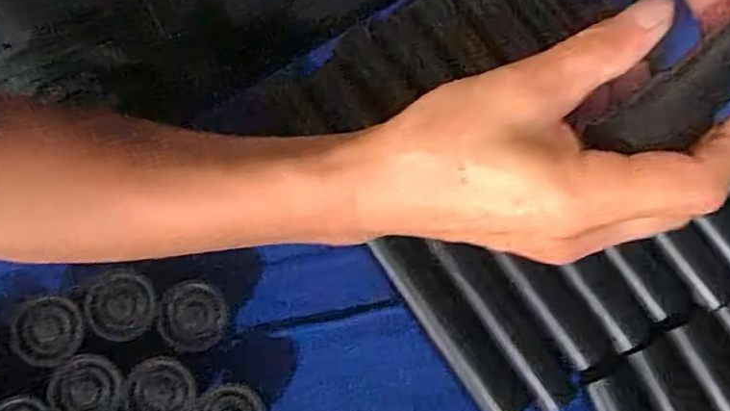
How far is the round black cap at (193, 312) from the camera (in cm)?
30.1
